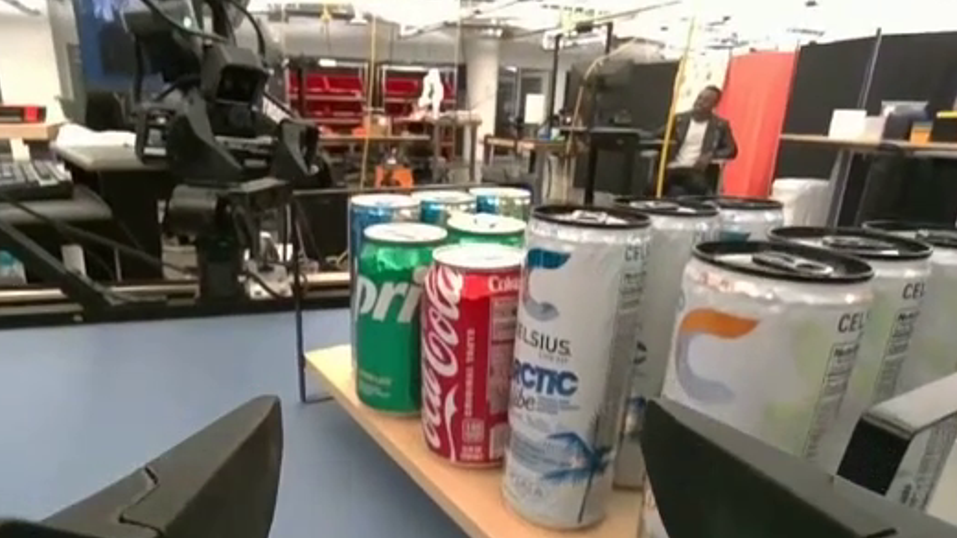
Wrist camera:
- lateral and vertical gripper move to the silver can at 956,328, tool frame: 8.5 inches right and 1.3 inches down
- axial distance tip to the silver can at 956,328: 5.3 inches
